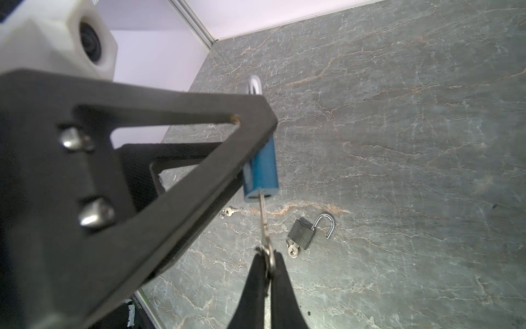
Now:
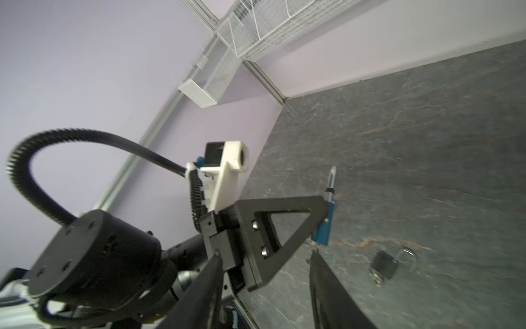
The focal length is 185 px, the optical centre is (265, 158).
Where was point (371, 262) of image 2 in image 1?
[289, 231]
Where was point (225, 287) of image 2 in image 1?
moved
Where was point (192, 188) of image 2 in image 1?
moved
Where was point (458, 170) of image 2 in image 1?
[383, 124]
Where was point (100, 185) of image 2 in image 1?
out of view
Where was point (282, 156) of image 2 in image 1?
hidden
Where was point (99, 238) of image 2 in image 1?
moved
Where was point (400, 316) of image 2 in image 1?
[313, 288]
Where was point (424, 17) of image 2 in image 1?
out of view
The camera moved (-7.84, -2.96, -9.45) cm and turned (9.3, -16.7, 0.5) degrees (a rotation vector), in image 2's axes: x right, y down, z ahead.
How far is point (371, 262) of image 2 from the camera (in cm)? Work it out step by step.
Same point in image 1: (289, 231)
Lens distortion: small, but non-square pixels can throw off triangulation
Depth ≈ 34.5 cm
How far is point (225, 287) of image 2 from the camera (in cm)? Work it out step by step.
Same point in image 1: it moved, so can't triangulate
Depth ≈ 13.8 cm
